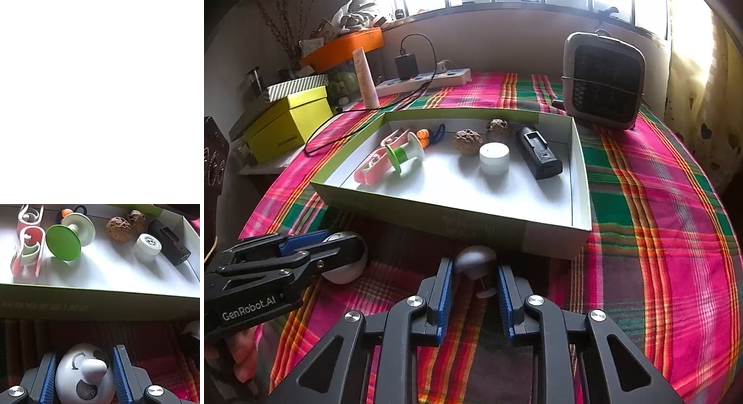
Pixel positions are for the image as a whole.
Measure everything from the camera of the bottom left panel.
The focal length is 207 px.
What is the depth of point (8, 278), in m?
0.15
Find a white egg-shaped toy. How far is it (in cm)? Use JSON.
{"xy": [85, 383], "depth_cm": 10.3}
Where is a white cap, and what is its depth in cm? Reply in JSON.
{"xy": [147, 247], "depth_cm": 20.0}
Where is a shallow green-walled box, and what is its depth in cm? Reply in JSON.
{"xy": [95, 302], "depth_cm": 13.0}
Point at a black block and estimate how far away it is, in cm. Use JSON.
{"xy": [170, 242], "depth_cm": 22.2}
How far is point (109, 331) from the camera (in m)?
0.15
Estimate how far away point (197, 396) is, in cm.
13.8
